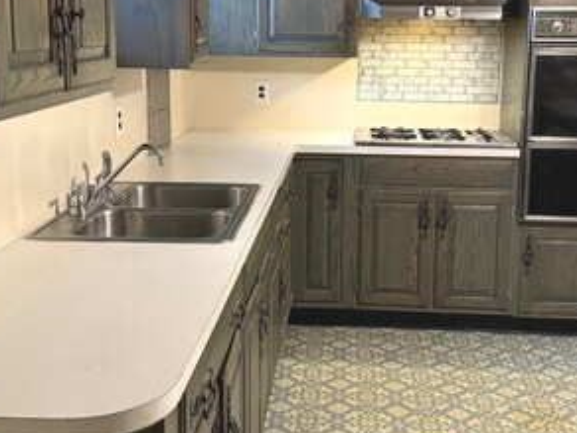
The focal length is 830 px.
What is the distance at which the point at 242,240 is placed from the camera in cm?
222

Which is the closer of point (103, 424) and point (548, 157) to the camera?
point (103, 424)

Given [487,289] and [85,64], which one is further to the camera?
[487,289]

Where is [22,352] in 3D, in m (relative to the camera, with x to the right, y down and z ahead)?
(-0.46, 0.24, 1.47)

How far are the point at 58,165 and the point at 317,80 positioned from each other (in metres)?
2.22

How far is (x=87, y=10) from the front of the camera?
6.09 feet

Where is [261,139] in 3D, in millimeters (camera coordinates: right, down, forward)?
(-134, -391, 4163)

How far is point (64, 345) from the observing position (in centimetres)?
150

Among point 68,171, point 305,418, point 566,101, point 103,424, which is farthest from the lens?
point 566,101

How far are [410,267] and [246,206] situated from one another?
5.54ft

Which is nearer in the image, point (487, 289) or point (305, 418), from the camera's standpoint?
point (305, 418)

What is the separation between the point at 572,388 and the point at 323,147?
1.53 metres

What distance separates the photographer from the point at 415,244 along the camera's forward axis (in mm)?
4077

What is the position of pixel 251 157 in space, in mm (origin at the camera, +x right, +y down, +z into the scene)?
(-157, -258, 3561)

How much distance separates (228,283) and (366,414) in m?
1.56

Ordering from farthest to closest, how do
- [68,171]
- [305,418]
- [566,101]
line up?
1. [566,101]
2. [305,418]
3. [68,171]

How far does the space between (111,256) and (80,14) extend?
0.62 meters

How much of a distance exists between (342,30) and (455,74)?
717 mm

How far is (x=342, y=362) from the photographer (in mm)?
3762

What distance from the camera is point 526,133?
390 cm

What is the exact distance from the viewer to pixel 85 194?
2.61 m

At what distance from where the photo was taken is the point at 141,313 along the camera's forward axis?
1664 millimetres

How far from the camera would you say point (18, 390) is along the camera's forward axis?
4.34 feet
